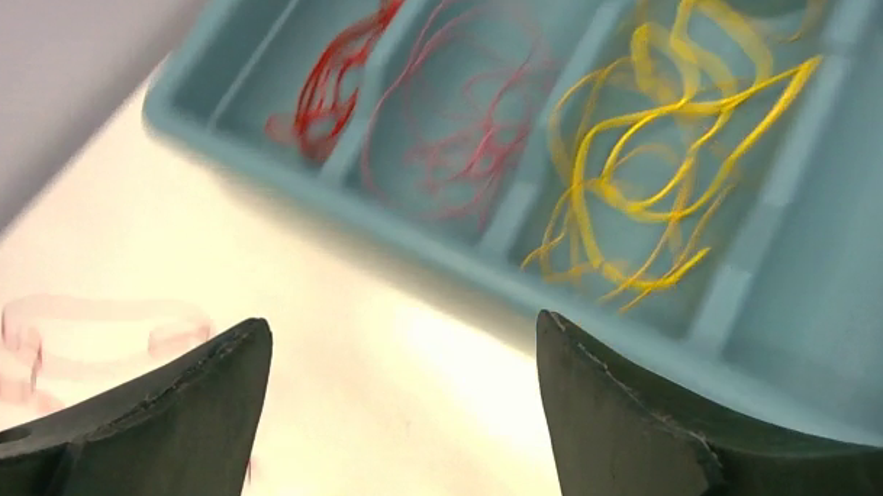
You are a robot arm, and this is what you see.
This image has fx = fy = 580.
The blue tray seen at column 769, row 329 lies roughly 25cm from the fingertips.
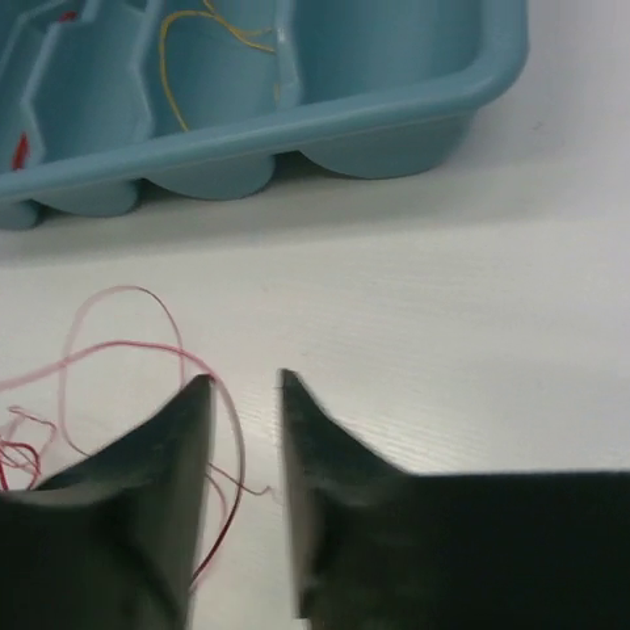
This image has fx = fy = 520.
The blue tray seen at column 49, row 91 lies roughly 41cm from the fingertips.
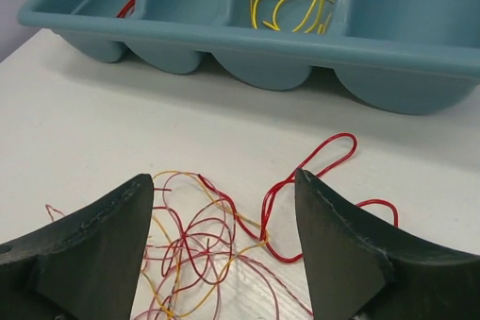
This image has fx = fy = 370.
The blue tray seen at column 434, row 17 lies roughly 31cm from the fingertips.
